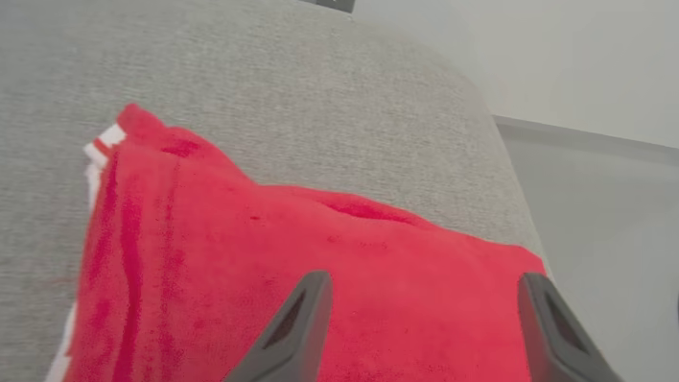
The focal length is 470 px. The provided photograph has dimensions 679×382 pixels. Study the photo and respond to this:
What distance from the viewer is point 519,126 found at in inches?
31.80

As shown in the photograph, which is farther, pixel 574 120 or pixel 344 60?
pixel 574 120

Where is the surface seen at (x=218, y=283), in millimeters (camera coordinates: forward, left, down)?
(166, 40, 31)

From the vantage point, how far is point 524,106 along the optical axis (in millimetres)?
766

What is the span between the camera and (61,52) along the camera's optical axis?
0.865ft

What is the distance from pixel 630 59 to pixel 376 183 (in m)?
0.648

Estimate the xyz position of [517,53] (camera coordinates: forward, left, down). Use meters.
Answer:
(0.675, -0.262, -0.204)

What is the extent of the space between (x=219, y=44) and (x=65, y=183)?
0.425 ft

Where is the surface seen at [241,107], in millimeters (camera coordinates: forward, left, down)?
(275, 53, -46)

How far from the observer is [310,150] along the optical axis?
27.1 centimetres

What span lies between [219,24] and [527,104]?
23.35 inches

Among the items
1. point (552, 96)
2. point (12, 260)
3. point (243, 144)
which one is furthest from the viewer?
point (552, 96)

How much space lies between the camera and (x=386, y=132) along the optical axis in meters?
0.305

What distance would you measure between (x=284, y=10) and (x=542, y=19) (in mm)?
438

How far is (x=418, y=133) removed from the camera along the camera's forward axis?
31.4 centimetres

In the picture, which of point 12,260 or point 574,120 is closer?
point 12,260

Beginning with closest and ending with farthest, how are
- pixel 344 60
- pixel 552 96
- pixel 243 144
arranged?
pixel 243 144
pixel 344 60
pixel 552 96

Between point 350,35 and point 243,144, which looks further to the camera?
point 350,35

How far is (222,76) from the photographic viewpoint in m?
0.287

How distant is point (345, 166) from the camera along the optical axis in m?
0.271

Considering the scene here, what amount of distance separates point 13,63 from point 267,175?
0.424 feet

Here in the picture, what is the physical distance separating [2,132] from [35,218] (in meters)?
0.047

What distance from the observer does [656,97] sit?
758 millimetres
